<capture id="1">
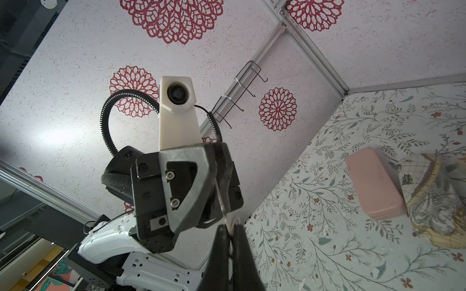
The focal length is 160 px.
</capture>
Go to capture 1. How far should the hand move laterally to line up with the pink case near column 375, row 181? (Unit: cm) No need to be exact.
right 31 centimetres
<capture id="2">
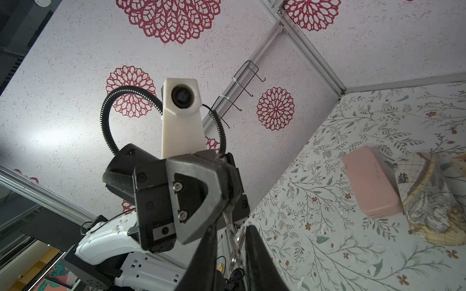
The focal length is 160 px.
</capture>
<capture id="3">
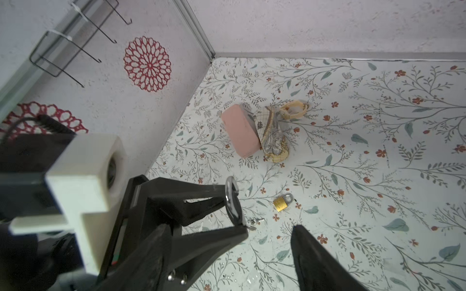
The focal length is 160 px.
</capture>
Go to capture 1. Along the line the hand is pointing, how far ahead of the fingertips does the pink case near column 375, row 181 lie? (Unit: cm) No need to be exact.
approx. 21 centimetres
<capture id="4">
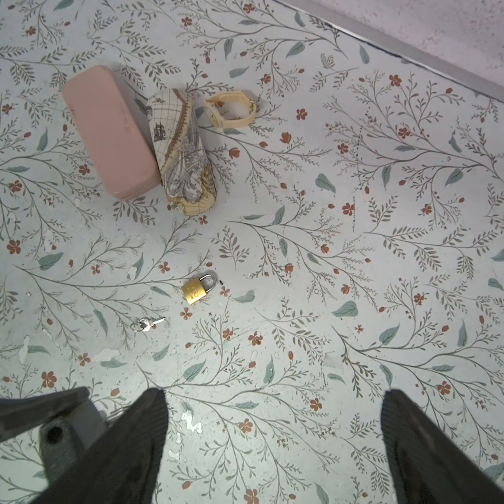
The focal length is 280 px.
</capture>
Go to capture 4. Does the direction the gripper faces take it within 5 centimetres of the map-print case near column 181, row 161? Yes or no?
no
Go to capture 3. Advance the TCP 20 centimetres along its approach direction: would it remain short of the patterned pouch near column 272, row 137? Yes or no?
yes
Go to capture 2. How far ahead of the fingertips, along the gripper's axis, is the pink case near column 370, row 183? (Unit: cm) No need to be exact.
approx. 21 centimetres
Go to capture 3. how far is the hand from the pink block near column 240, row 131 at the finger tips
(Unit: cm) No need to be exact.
approx. 38 centimetres
